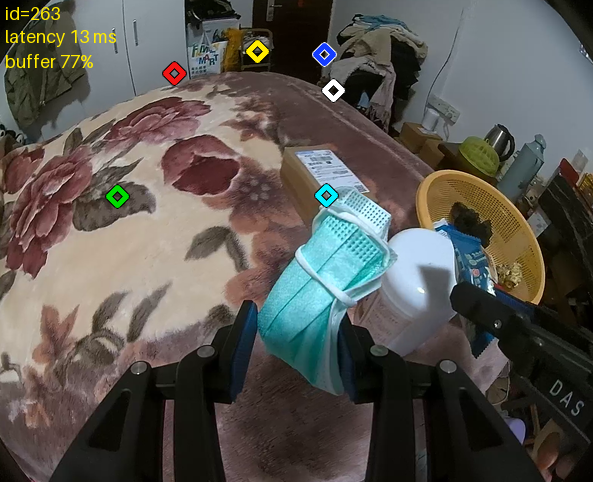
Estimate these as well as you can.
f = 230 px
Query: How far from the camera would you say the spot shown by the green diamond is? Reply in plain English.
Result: About 394 mm from the camera.
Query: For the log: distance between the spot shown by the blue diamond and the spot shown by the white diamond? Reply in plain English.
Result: 959 mm or so.
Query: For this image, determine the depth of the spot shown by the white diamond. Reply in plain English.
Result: 1480 mm or so.
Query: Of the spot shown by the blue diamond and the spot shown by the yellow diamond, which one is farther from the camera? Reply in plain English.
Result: The farther one is the spot shown by the blue diamond.
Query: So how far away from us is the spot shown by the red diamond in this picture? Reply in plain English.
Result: 1108 mm from the camera.
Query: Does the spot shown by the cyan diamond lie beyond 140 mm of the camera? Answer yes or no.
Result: yes
